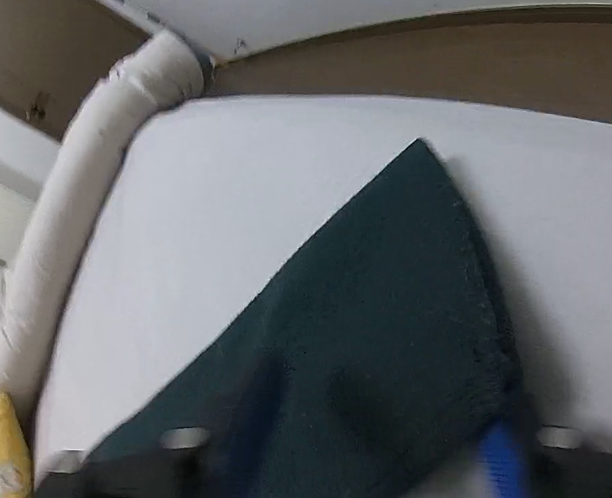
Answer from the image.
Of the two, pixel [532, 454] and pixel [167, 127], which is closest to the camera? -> Pixel [532, 454]
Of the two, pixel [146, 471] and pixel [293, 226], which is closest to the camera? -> Pixel [146, 471]
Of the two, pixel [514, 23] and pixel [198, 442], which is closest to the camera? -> Pixel [198, 442]
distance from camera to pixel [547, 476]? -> 6.1 cm
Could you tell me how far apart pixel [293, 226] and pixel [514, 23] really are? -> 98.8 cm
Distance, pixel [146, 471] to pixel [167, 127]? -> 55.3 cm
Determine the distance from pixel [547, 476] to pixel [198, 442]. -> 6.8 cm
